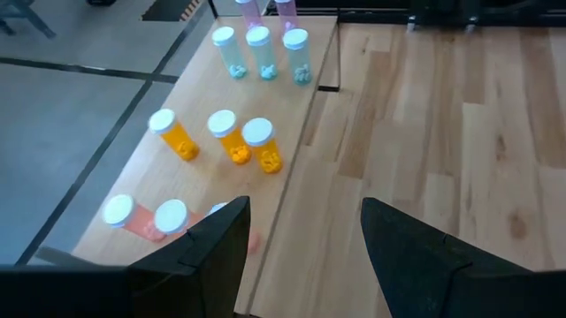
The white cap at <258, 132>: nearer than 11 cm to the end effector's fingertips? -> no
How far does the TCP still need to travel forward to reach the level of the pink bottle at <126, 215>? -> 104 mm
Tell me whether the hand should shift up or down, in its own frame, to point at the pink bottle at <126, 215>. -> down
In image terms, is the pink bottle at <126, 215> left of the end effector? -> yes
